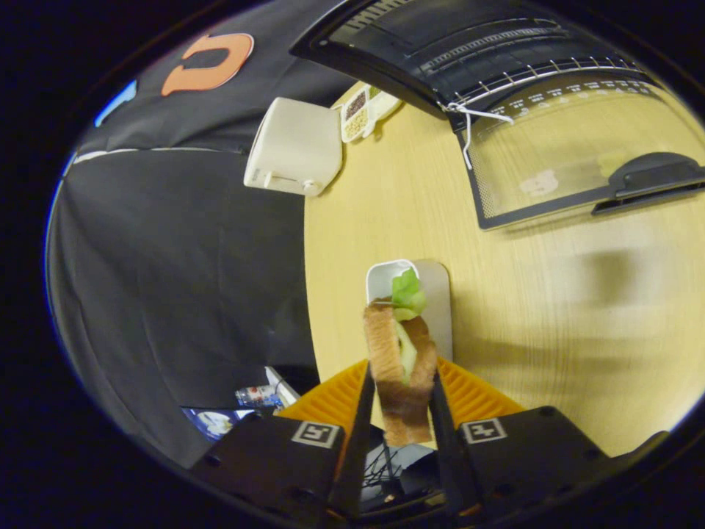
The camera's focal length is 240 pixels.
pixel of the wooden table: 584,308
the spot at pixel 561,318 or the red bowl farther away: red bowl not visible
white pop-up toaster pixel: 294,147
